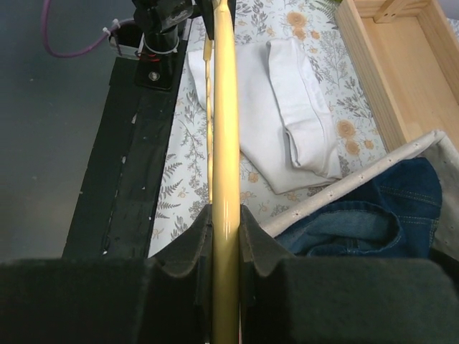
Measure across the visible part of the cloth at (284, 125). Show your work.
Actual size: about 28.4 cm
Endpoints: (268, 42), (297, 188)
Apparent size = sqrt((297 - 268)^2 + (188 - 42)^2) = 149 px
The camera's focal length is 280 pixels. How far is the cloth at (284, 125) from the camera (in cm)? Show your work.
Depth = focal length * actual size / apparent size = 280 * 28.4 / 149 = 53.4 cm
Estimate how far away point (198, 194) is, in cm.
47.5
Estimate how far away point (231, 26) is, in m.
0.16
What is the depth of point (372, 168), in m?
0.33
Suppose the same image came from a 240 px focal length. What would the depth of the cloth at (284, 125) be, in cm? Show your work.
Depth = focal length * actual size / apparent size = 240 * 28.4 / 149 = 45.7 cm
